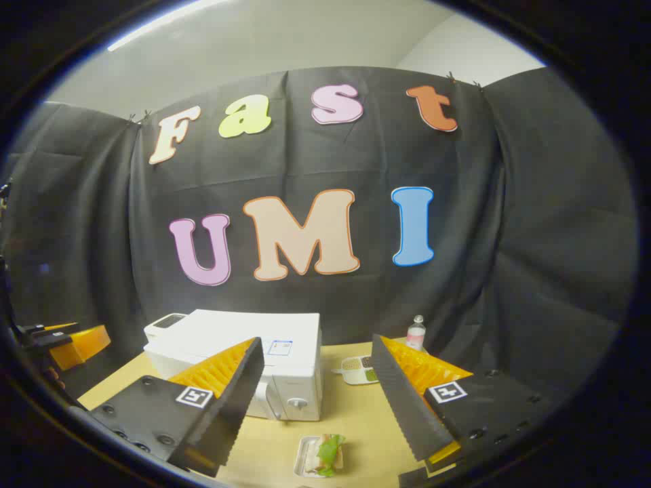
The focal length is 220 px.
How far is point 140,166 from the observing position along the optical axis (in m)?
0.632

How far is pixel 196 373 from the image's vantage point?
0.265 ft

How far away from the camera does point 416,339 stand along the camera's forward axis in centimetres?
57.9

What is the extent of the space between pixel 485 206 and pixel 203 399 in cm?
90.8

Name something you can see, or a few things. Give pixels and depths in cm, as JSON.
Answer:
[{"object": "desk", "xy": [348, 413], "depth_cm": 38.5}]

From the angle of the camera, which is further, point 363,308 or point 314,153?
point 363,308

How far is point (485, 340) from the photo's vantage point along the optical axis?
0.650m

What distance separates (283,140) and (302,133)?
2.65 inches

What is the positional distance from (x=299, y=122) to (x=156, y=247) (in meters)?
0.774

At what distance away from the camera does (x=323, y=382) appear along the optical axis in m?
0.532

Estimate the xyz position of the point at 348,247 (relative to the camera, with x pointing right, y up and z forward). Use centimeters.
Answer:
(7.3, -1.3, 69.1)

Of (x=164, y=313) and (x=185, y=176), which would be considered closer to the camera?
(x=185, y=176)

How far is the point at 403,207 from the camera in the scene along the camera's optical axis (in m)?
0.667

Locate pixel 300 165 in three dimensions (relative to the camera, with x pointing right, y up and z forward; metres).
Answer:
(-0.078, 0.283, 0.651)

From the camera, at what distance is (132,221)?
2.198 ft

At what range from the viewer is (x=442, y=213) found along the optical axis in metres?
0.673

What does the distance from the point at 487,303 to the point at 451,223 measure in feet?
1.375
